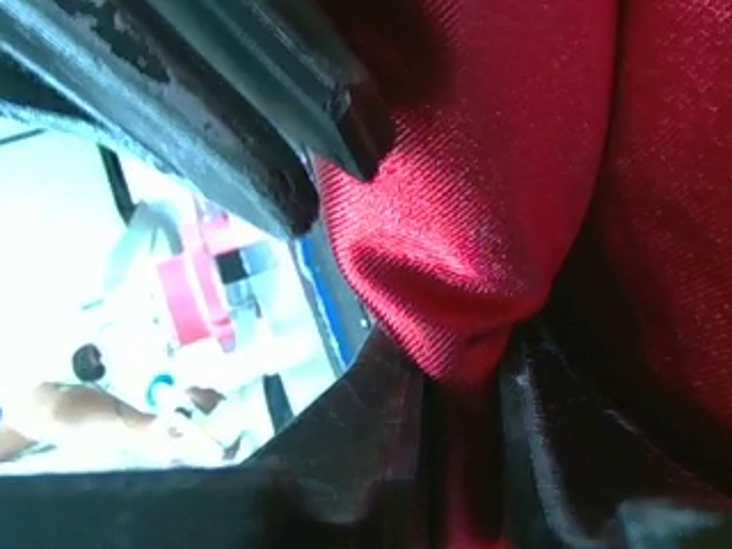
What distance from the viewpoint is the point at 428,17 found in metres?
0.086

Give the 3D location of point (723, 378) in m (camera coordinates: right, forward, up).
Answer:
(0.038, 0.092, -0.011)

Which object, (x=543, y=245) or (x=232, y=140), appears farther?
(x=543, y=245)

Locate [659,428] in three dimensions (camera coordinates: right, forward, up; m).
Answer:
(0.036, 0.108, -0.019)

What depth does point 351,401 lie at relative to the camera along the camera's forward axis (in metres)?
0.100

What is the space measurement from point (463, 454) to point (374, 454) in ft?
0.097

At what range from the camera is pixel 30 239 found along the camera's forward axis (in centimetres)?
249.9

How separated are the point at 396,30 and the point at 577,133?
0.072 ft

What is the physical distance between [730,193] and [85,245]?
8.309 ft

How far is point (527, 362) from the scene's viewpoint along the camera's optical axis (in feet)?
0.359

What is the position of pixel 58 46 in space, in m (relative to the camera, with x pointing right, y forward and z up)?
(-0.025, 0.075, 0.019)

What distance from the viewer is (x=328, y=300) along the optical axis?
382mm

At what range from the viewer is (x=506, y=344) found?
116mm

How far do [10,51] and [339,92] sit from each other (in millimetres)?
35

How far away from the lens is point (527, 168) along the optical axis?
0.305 ft

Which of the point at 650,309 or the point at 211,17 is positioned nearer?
the point at 211,17

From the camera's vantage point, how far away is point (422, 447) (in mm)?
100

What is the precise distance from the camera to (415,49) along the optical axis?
88 millimetres

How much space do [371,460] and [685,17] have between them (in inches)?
1.94

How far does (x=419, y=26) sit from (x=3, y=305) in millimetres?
2545

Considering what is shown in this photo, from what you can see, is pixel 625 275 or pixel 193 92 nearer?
pixel 193 92
